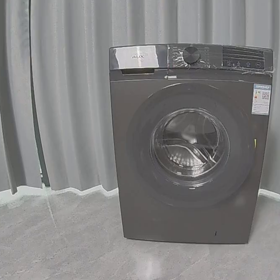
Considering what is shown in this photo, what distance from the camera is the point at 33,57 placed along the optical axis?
134.7cm

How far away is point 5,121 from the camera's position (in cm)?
138.2

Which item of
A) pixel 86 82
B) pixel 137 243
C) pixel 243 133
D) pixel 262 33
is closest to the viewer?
pixel 243 133

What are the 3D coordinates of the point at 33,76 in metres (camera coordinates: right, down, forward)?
(-0.696, -0.427, 1.374)

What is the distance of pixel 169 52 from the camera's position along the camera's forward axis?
2.457ft

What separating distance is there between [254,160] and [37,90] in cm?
133.7

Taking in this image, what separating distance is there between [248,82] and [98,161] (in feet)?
3.421

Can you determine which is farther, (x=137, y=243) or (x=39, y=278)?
(x=137, y=243)

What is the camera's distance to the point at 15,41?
4.277 feet

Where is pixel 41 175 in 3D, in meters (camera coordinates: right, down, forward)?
(-0.727, 0.238, 1.520)

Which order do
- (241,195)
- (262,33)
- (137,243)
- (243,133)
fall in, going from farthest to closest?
(262,33)
(137,243)
(241,195)
(243,133)

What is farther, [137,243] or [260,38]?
[260,38]

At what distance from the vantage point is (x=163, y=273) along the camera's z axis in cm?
74.7

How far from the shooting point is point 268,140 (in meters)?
1.292

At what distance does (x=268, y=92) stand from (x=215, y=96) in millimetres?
198

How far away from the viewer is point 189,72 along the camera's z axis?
74.7 cm

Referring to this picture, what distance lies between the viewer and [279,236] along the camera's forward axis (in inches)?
34.56

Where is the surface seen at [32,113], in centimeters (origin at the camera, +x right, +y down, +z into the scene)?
(-72.4, -19.6, 142.2)

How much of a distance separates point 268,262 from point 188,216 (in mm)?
413

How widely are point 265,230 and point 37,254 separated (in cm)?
115.7

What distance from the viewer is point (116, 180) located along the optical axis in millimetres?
1463

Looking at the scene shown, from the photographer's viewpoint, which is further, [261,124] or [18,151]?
[18,151]

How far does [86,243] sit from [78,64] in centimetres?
106.2
